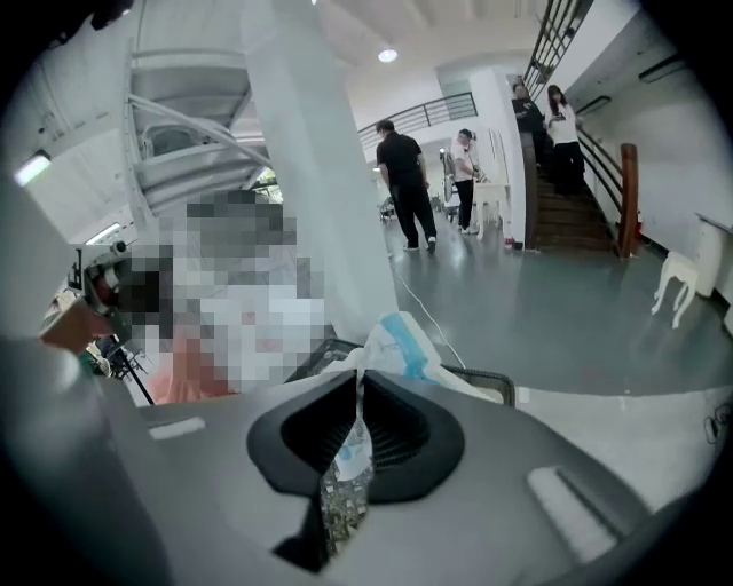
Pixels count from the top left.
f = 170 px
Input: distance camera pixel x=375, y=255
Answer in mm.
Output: 666 millimeters
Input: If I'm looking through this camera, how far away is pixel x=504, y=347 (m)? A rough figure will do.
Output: 0.79 meters
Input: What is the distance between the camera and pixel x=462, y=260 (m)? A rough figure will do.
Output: 1.83 meters
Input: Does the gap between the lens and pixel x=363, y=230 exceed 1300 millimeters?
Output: No
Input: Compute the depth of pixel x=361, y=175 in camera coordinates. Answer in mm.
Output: 546 millimeters
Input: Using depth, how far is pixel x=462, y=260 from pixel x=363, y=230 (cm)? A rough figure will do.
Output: 167 centimeters
